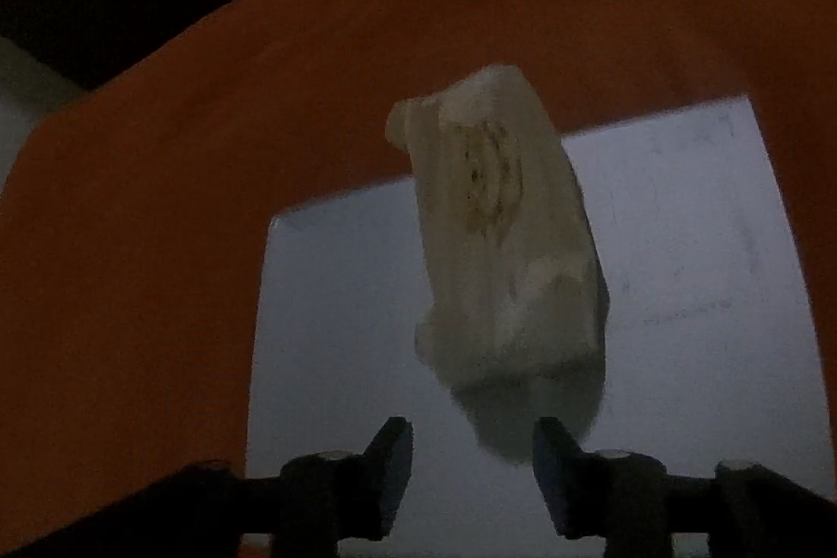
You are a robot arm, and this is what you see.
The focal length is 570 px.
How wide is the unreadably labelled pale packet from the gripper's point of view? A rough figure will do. 75mm
